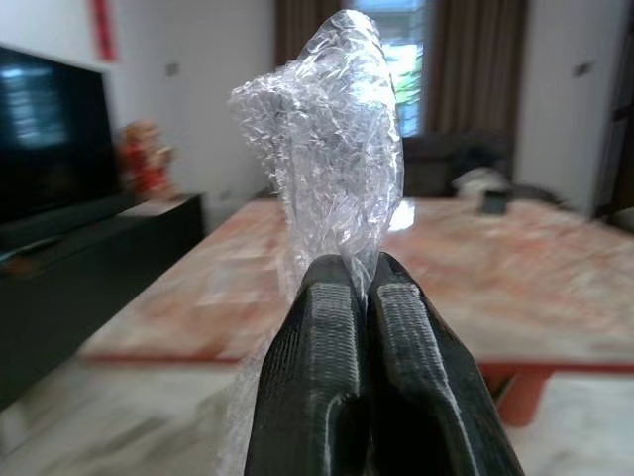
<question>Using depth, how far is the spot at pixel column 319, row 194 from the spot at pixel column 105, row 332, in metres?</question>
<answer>0.433 m</answer>
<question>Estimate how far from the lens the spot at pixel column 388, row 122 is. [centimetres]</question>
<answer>10.4 cm</answer>
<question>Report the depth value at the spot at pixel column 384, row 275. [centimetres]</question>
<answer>7.7 cm</answer>
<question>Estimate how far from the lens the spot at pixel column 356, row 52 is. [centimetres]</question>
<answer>11.8 cm</answer>
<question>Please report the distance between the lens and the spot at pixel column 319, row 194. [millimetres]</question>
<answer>110 mm</answer>
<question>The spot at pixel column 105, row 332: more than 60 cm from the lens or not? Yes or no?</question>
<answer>no</answer>
